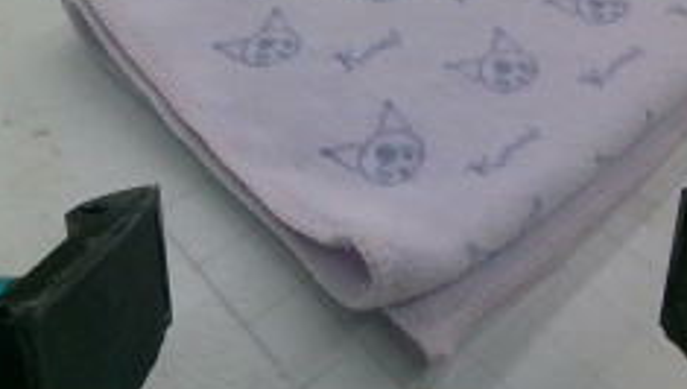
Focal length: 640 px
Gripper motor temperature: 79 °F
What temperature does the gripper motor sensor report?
The gripper motor sensor reports 79 °F.

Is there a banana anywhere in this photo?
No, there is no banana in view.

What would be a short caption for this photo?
Folded printed cloth between gripper jaws

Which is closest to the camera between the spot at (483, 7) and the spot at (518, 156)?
The spot at (518, 156) is nearer.

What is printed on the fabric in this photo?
It has a repeating print of cartoon faces with pointed ears and handwritten-style lettering.

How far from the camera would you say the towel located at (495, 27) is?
Roughly 22 cm from the viewpoint.

